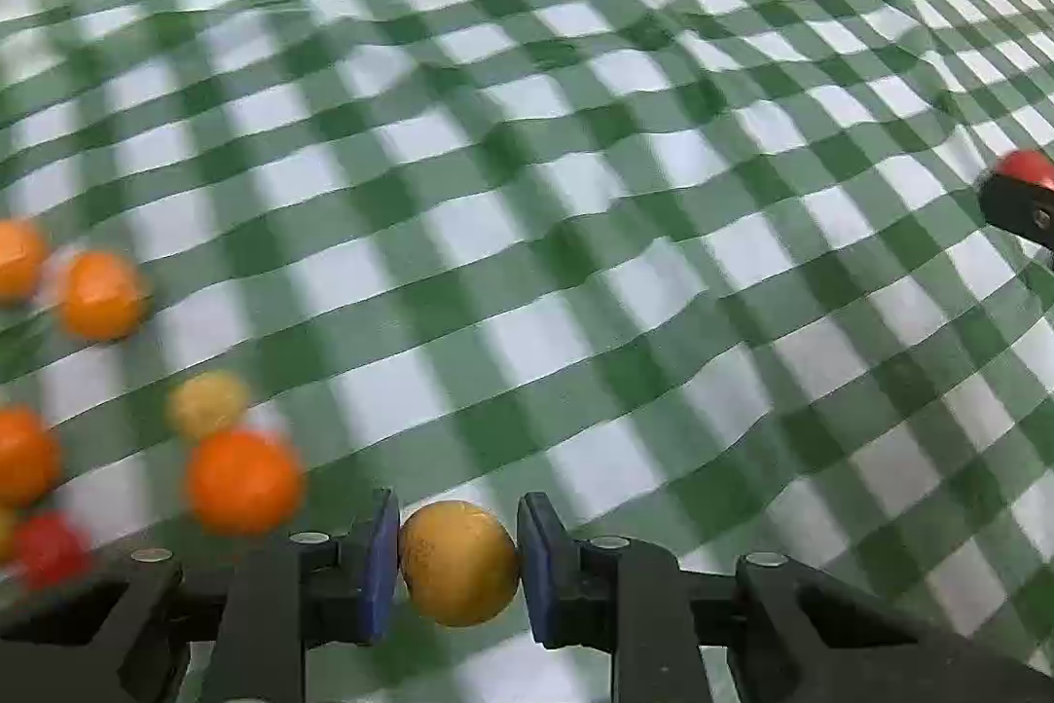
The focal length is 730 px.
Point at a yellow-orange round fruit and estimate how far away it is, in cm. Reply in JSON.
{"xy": [457, 562], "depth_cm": 12.6}
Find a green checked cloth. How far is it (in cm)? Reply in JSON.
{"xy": [482, 121], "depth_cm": 33.1}
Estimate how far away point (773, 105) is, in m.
0.342
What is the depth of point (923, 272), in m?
0.293
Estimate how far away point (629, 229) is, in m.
0.301
